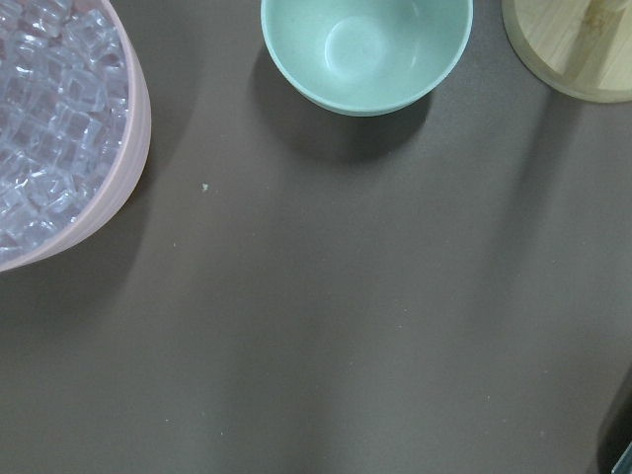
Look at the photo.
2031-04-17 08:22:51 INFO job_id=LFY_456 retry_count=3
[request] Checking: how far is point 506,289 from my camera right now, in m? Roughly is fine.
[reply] From the lens, point 506,289 is about 0.33 m away.
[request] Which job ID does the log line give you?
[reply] LFY_456
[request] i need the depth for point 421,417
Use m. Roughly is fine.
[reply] From the lens, point 421,417 is about 0.32 m away.
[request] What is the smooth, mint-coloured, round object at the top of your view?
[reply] It is an empty bowl.
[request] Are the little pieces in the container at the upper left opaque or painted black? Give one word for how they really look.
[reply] Transparent
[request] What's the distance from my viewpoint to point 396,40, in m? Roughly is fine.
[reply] In camera coordinates, point 396,40 has a depth of 0.34 m.
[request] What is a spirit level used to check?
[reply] Whether a surface is level
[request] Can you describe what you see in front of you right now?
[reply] I see a grey-brown surface that is mostly bare in the middle. Along the top are a pale green bowl and part of a round, light wooden piece, and on the left is a pale pink container full of clear cubes. A dark object just enters the view at the lower right.
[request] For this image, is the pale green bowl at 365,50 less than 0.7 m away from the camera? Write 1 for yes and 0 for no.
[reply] 1
